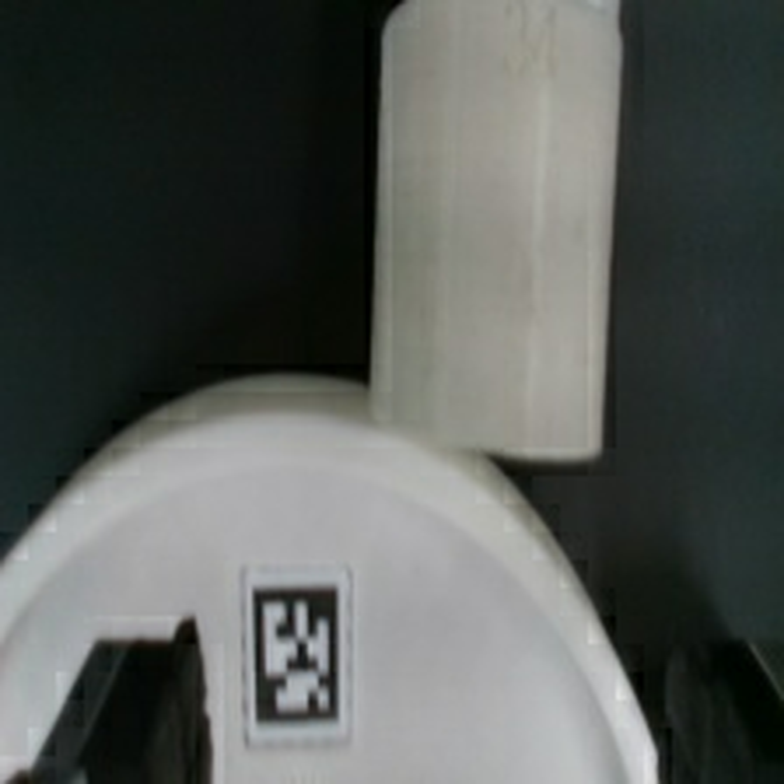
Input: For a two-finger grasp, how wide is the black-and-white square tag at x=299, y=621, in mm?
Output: The estimated width of the black-and-white square tag at x=299, y=621 is 24 mm.
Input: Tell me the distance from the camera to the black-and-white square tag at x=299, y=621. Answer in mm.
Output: The picture puts the black-and-white square tag at x=299, y=621 at a depth of 129 mm.
